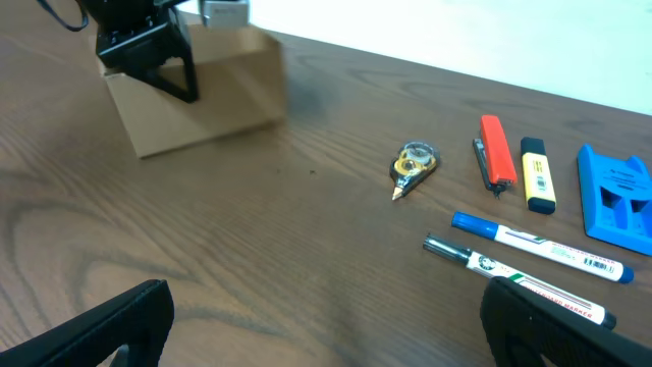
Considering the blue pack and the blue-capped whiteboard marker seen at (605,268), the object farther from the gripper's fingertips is the blue pack.
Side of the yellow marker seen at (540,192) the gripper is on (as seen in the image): left
